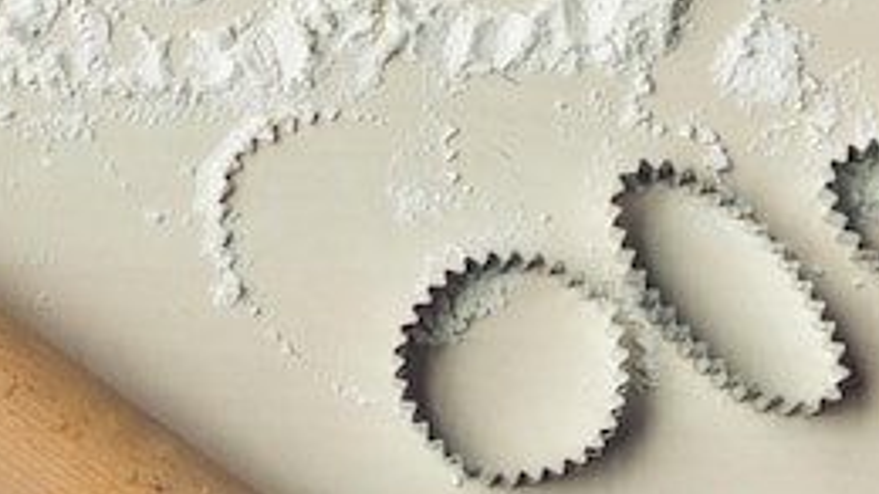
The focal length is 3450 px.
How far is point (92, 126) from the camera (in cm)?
98.8
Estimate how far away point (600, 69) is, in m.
0.989
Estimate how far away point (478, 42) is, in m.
0.992
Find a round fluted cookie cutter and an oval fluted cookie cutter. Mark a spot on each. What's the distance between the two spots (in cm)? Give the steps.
Round fluted cookie cutter: at (474, 309), depth ≈ 97.8 cm
Oval fluted cookie cutter: at (715, 326), depth ≈ 97.8 cm
Offset in the image plane ≈ 6.8 cm
Depth offset = 97.8 − 97.8 = 0.0 cm
Straight-line distance = √(offset in the image plane² + depth offset²) = √(6.8² + 0.0²) = 6.8 cm
